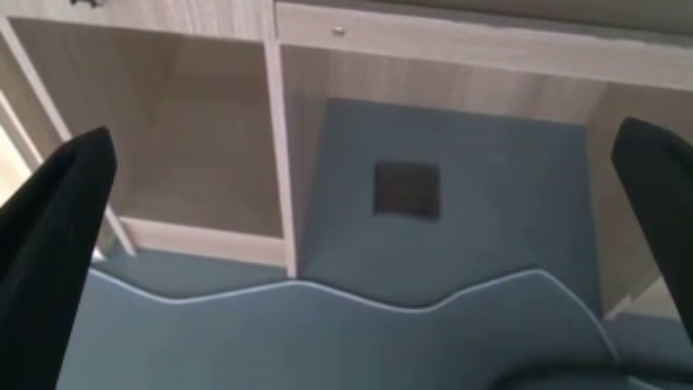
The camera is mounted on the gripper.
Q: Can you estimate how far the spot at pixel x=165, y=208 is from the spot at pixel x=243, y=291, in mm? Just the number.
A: 196
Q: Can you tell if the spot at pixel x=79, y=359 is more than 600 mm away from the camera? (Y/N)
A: Y.
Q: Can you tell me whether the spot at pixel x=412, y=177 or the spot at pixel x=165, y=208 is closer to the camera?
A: spot at pixel x=165, y=208
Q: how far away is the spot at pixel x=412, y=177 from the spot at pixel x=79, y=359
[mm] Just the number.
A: 656
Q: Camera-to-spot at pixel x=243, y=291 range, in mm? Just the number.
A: 1108
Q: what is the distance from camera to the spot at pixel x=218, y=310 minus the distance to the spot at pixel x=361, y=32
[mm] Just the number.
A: 506
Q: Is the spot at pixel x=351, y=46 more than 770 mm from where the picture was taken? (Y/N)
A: N.
